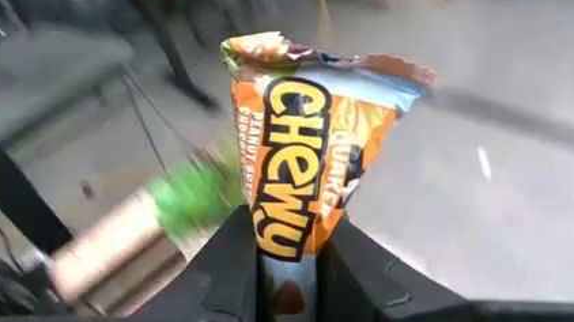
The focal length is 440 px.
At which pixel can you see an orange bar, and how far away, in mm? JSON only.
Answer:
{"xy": [301, 156], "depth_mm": 91}

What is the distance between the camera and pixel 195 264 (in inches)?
2.85

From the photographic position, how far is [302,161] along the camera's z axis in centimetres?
9.1

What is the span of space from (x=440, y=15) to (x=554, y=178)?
137.0 cm

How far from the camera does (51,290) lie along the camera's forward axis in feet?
2.04

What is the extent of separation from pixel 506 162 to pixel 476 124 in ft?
0.82

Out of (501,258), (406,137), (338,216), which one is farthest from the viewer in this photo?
(406,137)

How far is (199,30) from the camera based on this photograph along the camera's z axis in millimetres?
3192

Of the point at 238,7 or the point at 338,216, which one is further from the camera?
the point at 238,7

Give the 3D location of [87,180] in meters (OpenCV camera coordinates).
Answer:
(-1.041, 0.100, 2.207)

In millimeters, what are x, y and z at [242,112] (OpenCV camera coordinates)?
(-9, -10, 92)

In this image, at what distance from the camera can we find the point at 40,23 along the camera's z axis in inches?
47.95

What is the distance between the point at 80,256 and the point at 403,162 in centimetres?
149.4

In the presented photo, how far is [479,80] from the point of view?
2204mm

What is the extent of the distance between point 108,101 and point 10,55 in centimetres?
179.3

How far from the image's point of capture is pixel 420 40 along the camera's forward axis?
2.57 m

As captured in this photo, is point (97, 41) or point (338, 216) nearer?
point (338, 216)

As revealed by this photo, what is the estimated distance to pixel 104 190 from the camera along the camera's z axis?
2116mm
